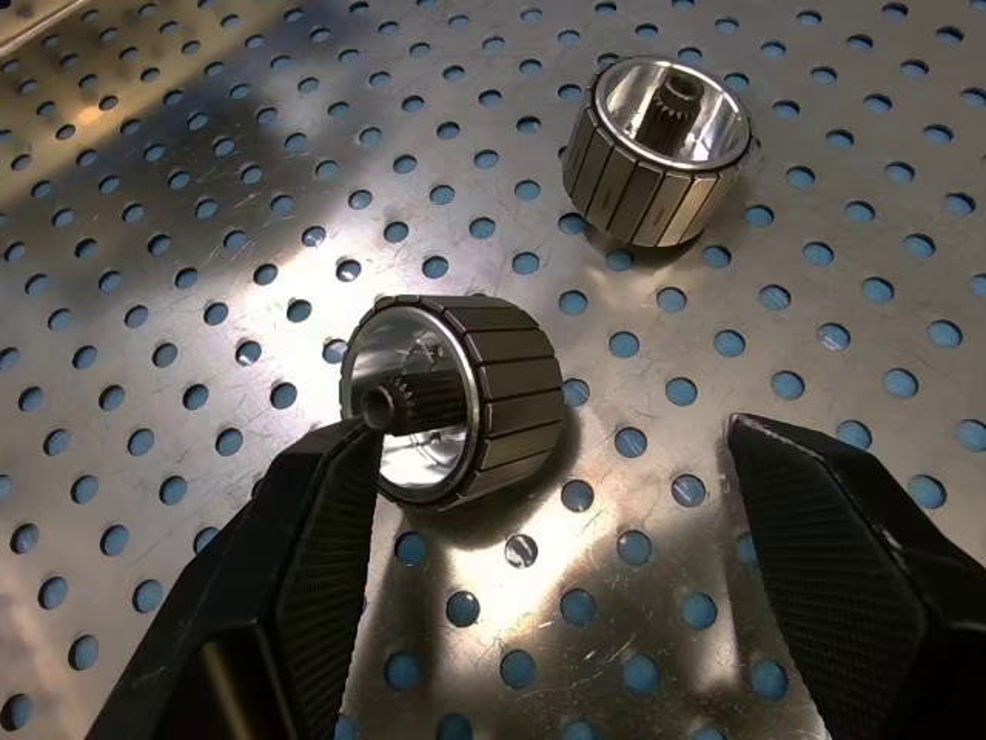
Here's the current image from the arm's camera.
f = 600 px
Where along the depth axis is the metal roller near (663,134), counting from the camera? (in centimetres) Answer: 11.3
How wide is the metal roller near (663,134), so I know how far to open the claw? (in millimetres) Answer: 32
